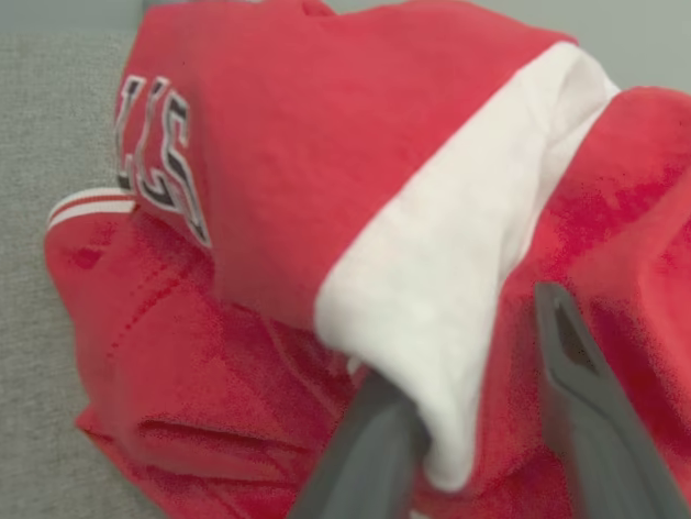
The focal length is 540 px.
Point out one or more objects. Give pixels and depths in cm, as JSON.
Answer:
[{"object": "clothing", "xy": [286, 143], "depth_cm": 8.5}]

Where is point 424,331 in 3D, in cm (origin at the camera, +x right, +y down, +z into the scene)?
(1.1, 1.0, 7.4)

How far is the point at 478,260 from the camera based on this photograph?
79mm

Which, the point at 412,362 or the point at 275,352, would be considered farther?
the point at 275,352

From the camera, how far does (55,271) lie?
17.3cm

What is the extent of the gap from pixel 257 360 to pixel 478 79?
0.068 m

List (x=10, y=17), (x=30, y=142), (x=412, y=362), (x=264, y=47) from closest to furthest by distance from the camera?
1. (x=412, y=362)
2. (x=264, y=47)
3. (x=30, y=142)
4. (x=10, y=17)

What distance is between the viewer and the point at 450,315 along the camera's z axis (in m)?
0.075

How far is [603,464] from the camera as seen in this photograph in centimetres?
5.8

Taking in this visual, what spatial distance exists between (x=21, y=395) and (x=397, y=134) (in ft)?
0.460

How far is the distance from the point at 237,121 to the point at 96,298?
0.190 ft

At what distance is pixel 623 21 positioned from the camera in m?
0.666

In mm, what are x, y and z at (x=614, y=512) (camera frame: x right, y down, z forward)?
(29, 28, 53)

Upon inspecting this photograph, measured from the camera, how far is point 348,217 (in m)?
0.078

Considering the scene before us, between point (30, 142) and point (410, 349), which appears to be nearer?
point (410, 349)

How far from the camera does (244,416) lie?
0.357ft

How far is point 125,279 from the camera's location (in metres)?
0.125
